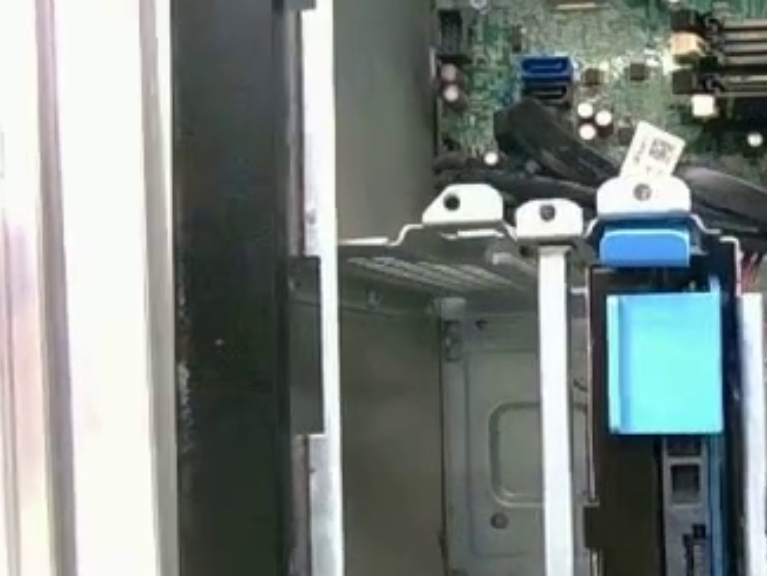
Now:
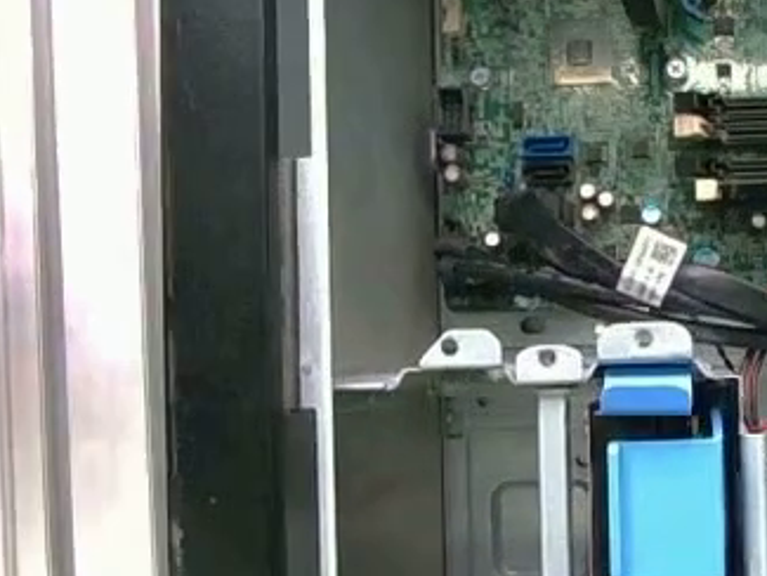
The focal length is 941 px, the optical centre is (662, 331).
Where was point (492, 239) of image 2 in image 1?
[491, 159]
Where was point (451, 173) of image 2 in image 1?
[451, 93]
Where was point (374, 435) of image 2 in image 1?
[376, 336]
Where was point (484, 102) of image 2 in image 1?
[483, 26]
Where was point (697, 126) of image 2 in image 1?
[693, 44]
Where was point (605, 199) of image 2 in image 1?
[603, 119]
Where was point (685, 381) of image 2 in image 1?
[683, 234]
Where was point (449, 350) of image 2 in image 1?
[451, 205]
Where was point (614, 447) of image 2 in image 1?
[613, 300]
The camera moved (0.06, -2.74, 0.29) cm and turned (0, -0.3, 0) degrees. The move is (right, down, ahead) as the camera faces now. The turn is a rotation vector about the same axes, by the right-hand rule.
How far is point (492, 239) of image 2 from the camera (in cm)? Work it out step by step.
Match in image 1: (491, 159)
Lens distortion: small
With the camera's turn undone = (491, 159) rotated by (0, 0.3, 0) degrees = (496, 159)
Parallax in y = 159 − 239 = -80 px
Pixels from centre = 159 − 331 = -172 px
Depth = (focal length × move down − pixels from centre × move ahead) / parallax = (941 × (-2.74) − (-172) × 0.29) / (-80) = (-2578.34 − (-49.88)) / (-80) = -2528.46 / (-80) = 31.6 cm
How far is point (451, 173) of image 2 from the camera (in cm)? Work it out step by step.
Match in image 1: (451, 93)
Lens distortion: small
With the camera's turn undone = (451, 93) rotated by (0, 0.3, 0) degrees = (456, 93)
Parallax in y = 93 − 173 = -80 px
Pixels from centre = 93 − 331 = -238 px
Depth = (focal length × move down − pixels from centre × move ahead) / parallax = (941 × (-2.74) − (-238) × 0.29) / (-80) = (-2578.34 − (-69.02)) / (-80) = -2509.32 / (-80) = 31.4 cm
